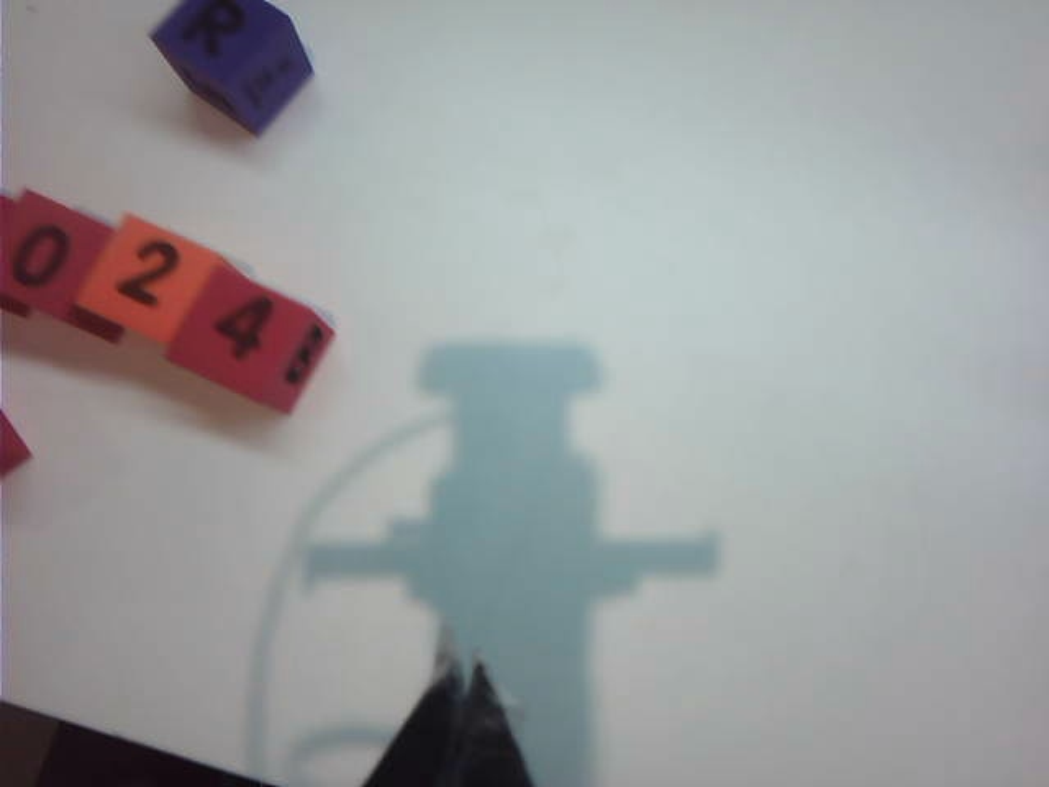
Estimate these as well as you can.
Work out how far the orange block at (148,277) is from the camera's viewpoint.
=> about 35.3 centimeters
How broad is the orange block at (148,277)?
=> about 4.9 centimeters
